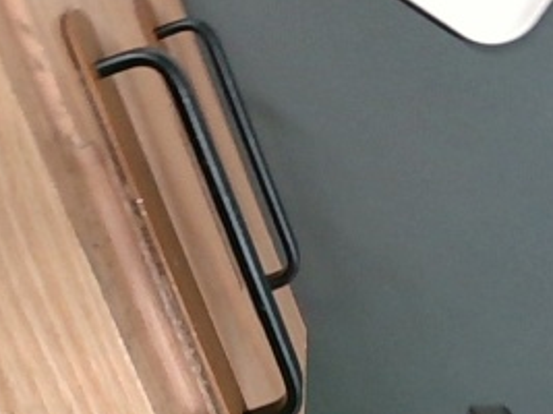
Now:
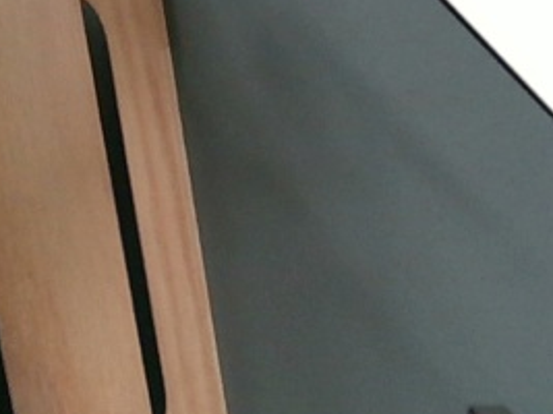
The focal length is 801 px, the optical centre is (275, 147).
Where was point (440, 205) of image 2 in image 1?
[399, 109]
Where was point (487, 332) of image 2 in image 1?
[445, 181]
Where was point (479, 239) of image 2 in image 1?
[427, 124]
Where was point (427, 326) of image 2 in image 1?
[408, 189]
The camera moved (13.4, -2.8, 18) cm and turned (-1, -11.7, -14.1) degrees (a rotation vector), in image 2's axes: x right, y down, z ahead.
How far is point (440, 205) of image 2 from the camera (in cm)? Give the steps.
Match in image 1: (399, 109)
Lens distortion: small
With the camera's turn undone = (399, 109) rotated by (1, 11.7, 14.1) degrees = (581, 147)
Shift in x = 581 - 440 = 141 px
Pixels from centre = 581 - 275 = 306 px
Depth = (focal length × move right - pixels from centre × move ahead) / shift = (801 × 13.4 - 306 × 18) / 141 = (10733.4 - 5508) / 141 = 5225.4 / 141 = 37.1 cm
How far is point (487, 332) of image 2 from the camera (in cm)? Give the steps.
Match in image 1: (445, 181)
Lens distortion: small
With the camera's turn undone = (445, 181) rotated by (1, 11.7, 14.1) degrees = (611, 233)
Shift in x = 611 - 487 = 124 px
Pixels from centre = 611 - 275 = 336 px
Depth = (focal length × move right - pixels from centre × move ahead) / shift = (801 × 13.4 - 336 × 18) / 124 = (10733.4 - 6048) / 124 = 4685.4 / 124 = 37.8 cm
